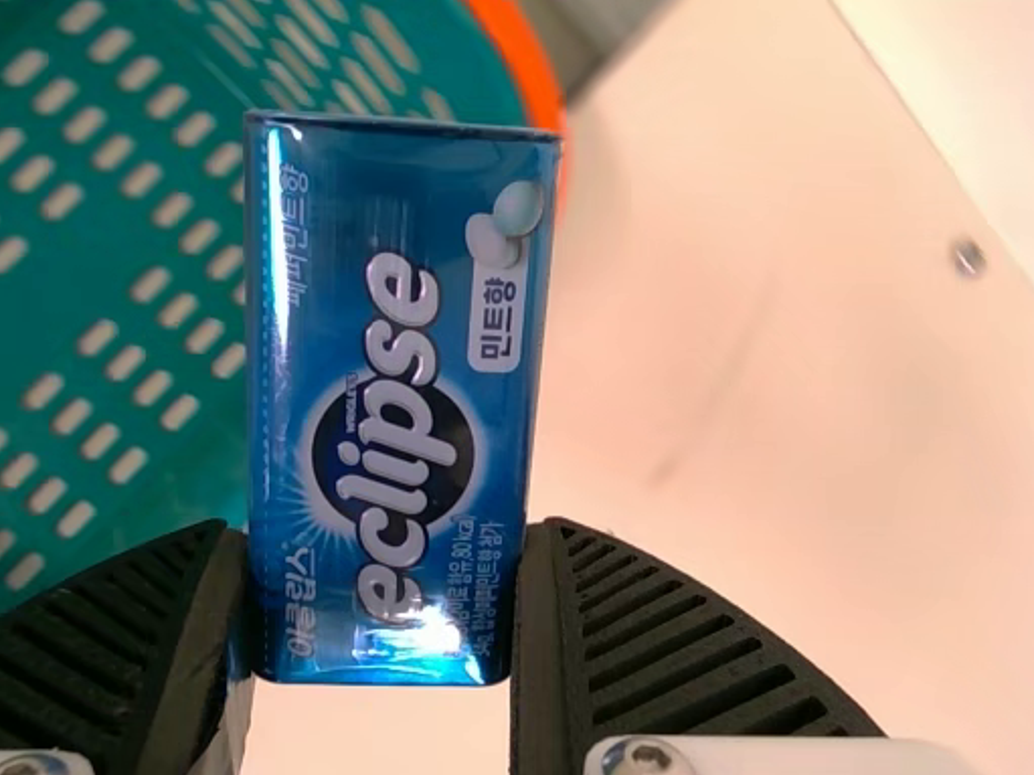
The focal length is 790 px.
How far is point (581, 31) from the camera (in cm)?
30.9
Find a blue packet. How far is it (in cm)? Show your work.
Location: (399, 239)
Endpoints: (392, 683), (403, 122)
Size in the image = √((403 - 392)² + (683 - 122)²) = 561 px
True size ≈ 7.6 cm
Distance from the camera = focal length · true size / size in the image = 790 · 7.6 / 561 = 10.7 cm
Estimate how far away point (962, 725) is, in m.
0.38
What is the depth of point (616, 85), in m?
0.30
